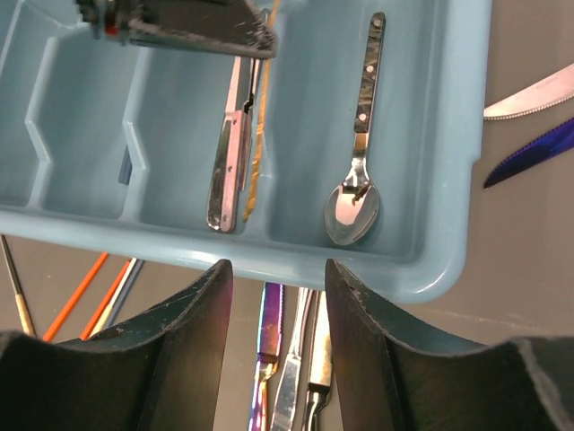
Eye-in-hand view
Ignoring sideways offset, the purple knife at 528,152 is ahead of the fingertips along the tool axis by 125 mm.
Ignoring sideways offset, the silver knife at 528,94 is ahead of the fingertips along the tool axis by 166 mm.
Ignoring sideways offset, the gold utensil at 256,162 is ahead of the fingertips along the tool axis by 125 mm.
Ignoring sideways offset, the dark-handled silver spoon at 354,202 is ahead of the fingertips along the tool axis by 102 mm.
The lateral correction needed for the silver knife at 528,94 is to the right.
